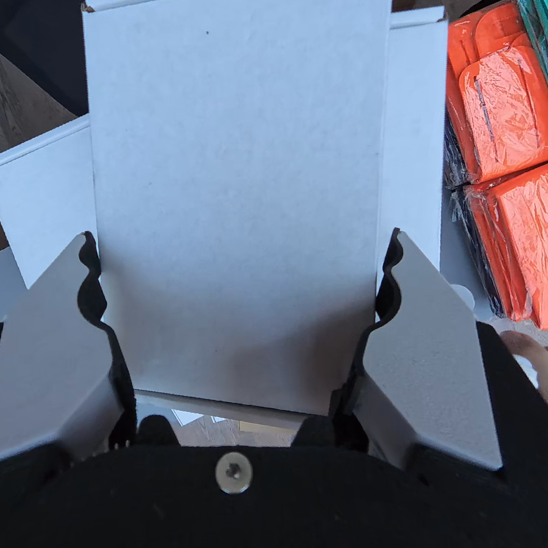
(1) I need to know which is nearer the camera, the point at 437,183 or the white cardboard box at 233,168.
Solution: The white cardboard box at 233,168
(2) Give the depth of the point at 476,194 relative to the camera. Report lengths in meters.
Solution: 0.789 m
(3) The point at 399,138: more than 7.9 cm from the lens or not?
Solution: Yes
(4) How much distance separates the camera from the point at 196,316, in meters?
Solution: 0.122 m
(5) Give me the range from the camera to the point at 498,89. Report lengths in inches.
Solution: 27.3 in
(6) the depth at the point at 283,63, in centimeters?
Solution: 9.8 cm
